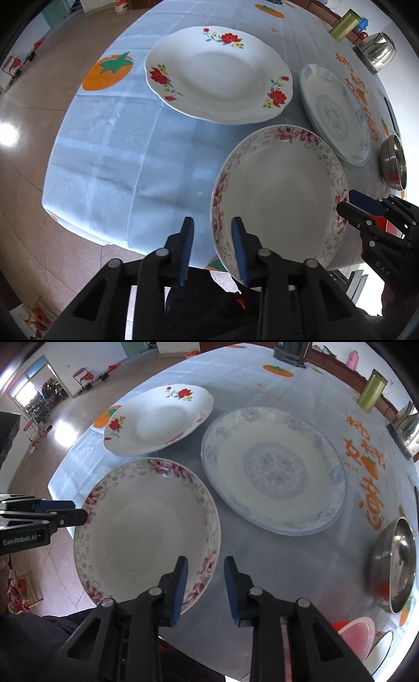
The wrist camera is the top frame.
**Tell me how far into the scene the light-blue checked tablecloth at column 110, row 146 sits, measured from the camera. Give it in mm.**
149 mm

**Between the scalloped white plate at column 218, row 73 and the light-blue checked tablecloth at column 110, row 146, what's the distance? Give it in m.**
0.155 m

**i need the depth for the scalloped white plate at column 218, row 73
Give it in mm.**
170 mm

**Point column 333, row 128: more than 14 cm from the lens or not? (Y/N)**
Y

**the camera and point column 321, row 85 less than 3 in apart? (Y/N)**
N

